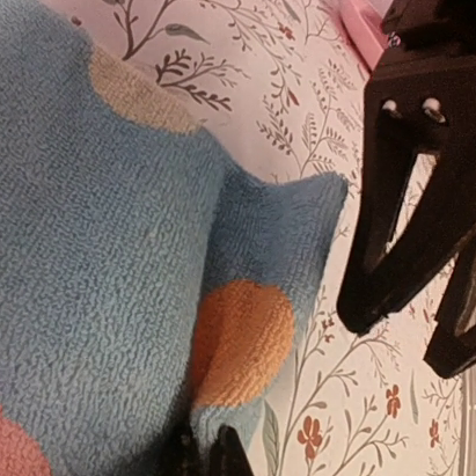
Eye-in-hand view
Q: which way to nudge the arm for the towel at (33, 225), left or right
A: left
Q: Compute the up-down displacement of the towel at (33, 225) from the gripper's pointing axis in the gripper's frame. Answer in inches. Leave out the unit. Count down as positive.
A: -2.2
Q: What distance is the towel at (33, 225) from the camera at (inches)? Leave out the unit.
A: 3.2
